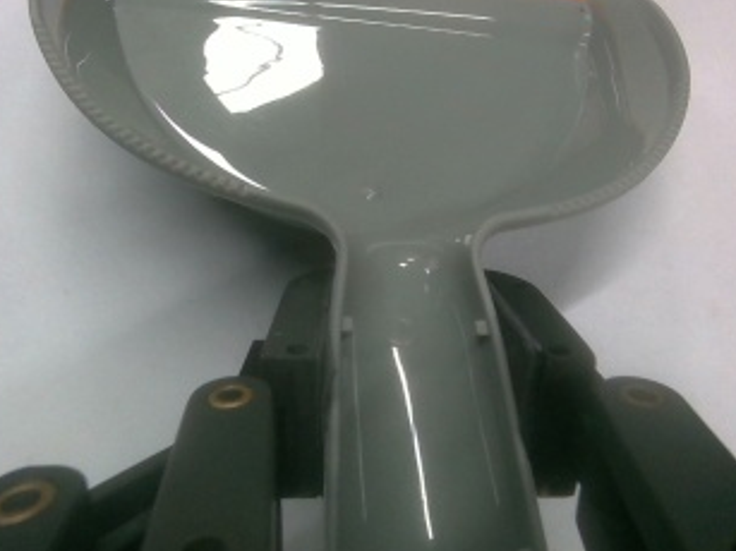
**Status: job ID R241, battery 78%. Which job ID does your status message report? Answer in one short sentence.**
The job ID is R241.

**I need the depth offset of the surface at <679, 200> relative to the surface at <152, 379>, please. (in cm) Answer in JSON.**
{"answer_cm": 4.6}

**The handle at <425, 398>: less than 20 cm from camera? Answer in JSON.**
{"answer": true}

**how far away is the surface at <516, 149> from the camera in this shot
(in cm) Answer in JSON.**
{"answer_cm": 16.3}

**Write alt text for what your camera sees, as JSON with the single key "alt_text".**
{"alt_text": "A glossy grey object with a wide, rounded head and a narrow handle between the dark fingers of a robot gripper, against a whitish surface."}

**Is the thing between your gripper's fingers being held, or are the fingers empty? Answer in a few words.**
Held between the fingers

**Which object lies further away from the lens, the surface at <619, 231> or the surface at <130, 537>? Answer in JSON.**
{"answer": "surface at <619, 231>"}

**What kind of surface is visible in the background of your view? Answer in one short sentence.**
The background is a plain, whitish surface.

